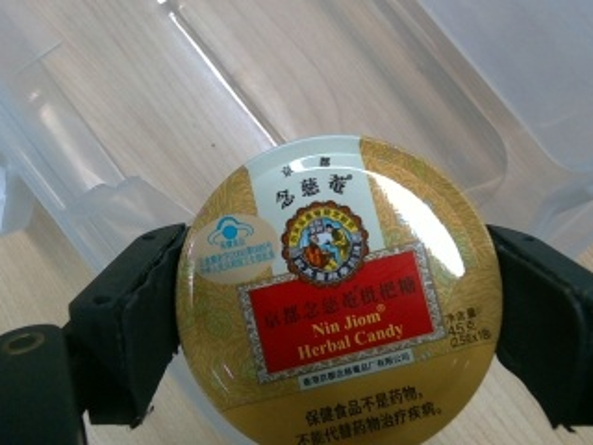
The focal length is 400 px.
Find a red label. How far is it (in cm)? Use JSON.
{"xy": [321, 323], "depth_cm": 8.0}
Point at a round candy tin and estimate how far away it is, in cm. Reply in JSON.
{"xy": [340, 273], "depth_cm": 8.0}
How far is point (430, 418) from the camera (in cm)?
8.1
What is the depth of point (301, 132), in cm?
21.7
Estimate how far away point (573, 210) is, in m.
0.222
